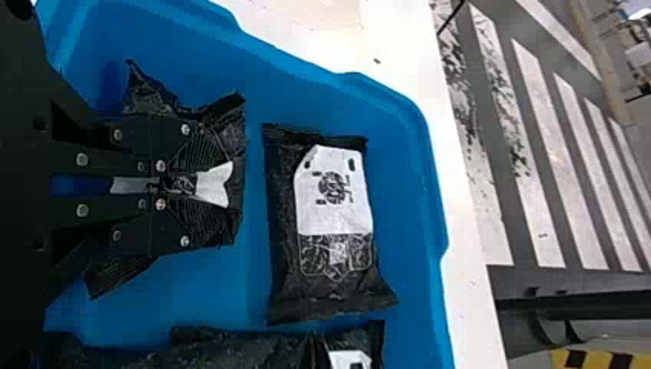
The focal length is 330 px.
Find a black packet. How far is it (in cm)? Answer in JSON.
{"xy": [329, 282], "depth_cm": 21.8}
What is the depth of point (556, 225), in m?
2.478
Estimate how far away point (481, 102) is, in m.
2.394
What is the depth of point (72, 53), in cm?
14.3
